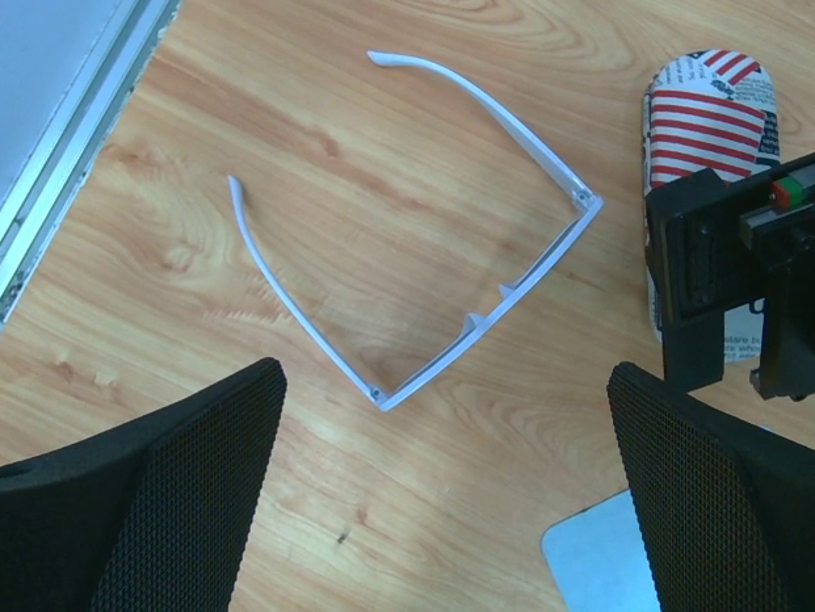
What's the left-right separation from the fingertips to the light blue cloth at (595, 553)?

7.9 centimetres to the right

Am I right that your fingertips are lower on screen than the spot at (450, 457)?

no

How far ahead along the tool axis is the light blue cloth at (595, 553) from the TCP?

0.9 centimetres

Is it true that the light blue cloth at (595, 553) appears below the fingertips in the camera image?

yes

